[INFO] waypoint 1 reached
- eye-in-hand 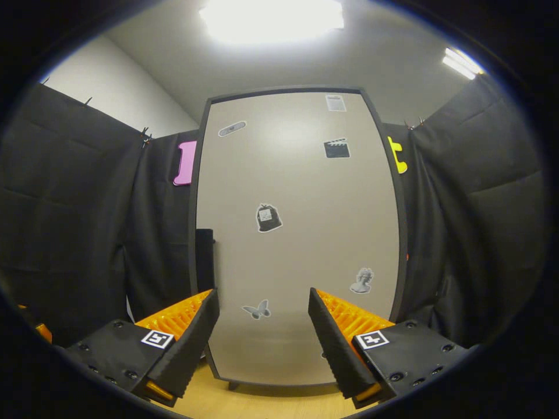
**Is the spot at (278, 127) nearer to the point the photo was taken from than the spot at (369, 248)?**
No

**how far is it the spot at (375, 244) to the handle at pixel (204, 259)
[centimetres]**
Around 29.2 cm

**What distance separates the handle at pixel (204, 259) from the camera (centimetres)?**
Around 29.7 cm

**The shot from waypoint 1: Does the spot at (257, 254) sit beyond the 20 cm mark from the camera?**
Yes

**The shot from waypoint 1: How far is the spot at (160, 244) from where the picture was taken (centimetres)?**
Around 88.1 cm

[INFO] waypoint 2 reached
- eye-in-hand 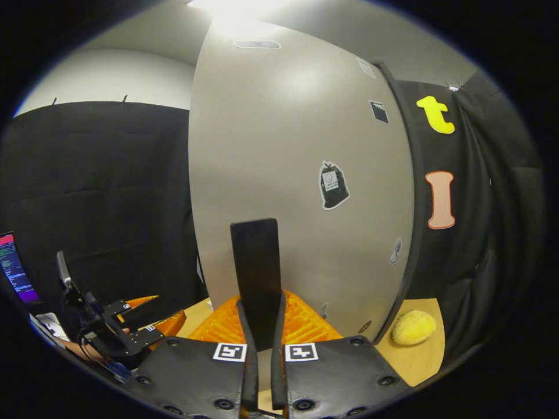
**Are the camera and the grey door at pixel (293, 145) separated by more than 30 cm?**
No

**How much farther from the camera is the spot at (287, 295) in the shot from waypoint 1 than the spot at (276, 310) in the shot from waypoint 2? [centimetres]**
16.1 cm

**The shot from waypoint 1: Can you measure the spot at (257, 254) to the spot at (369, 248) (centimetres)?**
Around 18.9 cm

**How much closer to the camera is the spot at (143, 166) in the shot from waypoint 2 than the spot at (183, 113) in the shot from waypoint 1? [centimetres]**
151.8 cm

